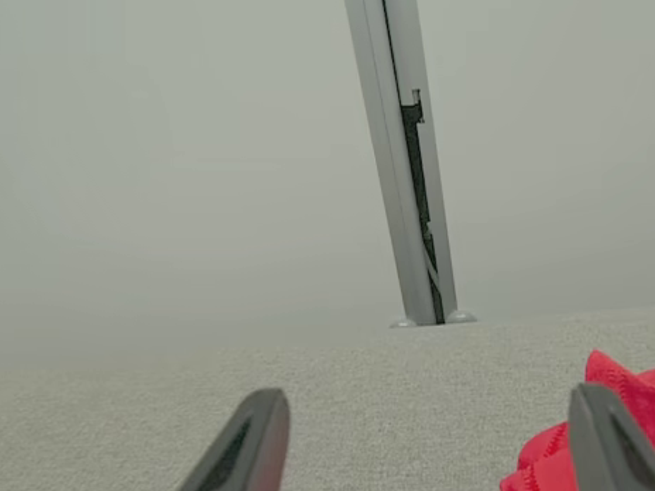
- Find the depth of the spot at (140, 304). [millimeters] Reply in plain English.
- The estimated depth of the spot at (140, 304) from the camera is 888 millimeters.
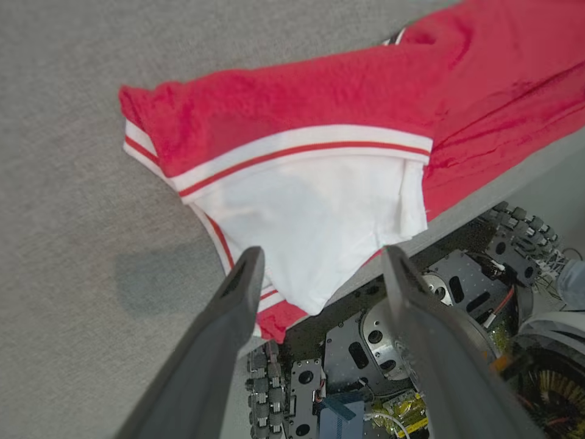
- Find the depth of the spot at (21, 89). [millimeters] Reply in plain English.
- The estimated depth of the spot at (21, 89) from the camera is 161 millimeters.
